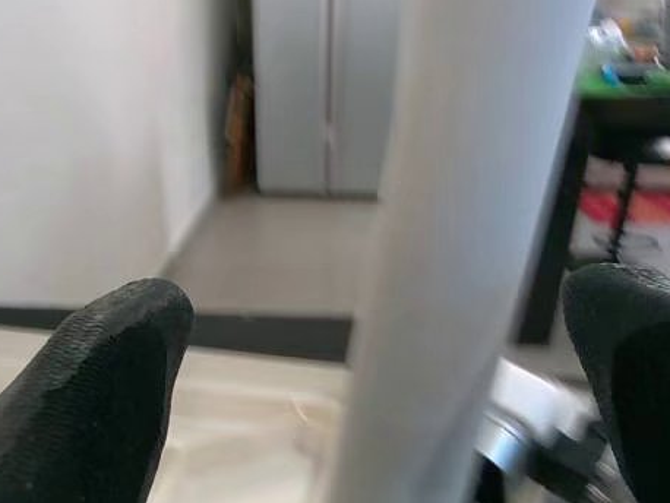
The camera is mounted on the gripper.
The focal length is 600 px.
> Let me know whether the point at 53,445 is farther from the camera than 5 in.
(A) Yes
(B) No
(B) No
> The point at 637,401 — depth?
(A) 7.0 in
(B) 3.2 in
(B) 3.2 in
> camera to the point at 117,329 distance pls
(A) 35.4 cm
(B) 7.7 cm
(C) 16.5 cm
(B) 7.7 cm
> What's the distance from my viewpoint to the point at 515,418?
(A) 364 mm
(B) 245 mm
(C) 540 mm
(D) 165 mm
(B) 245 mm
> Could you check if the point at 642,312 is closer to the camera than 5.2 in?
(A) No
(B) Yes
(B) Yes
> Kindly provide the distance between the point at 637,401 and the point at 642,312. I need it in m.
0.012 m
